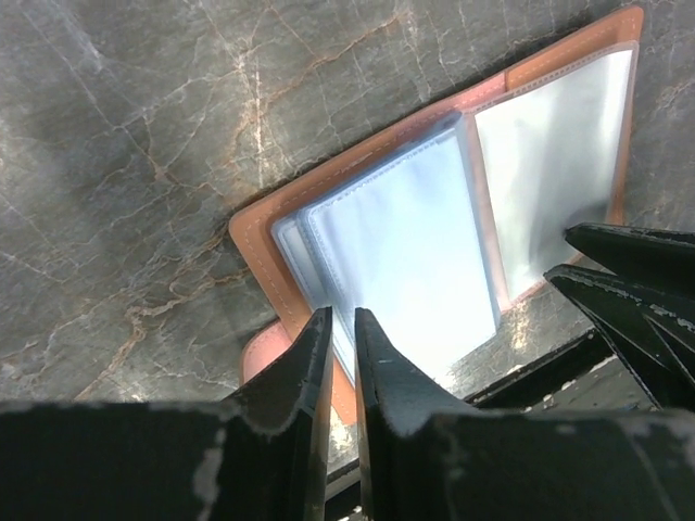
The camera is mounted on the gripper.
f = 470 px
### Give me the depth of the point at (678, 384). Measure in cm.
Around 18.6 cm.

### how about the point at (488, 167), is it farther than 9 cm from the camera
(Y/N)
Y.

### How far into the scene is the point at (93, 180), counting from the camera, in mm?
It's about 116 mm away.

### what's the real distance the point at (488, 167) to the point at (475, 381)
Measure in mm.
The distance is about 110 mm.

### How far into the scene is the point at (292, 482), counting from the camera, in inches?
2.1 in from the camera.

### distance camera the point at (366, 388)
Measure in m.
Somewhere near 0.088 m.

